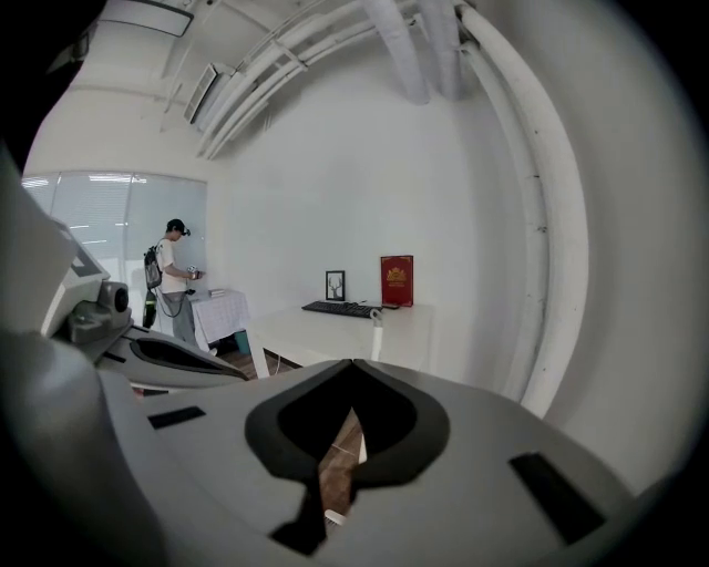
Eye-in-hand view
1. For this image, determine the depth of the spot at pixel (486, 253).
Looks like 66.3 cm.
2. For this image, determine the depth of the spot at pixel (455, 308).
Looks like 76.1 cm.
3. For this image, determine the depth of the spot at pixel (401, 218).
Looks like 84.1 cm.
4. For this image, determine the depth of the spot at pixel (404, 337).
Looks like 51.4 cm.
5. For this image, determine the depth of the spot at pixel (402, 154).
Looks like 78.0 cm.
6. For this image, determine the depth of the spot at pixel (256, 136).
Looks like 142.0 cm.
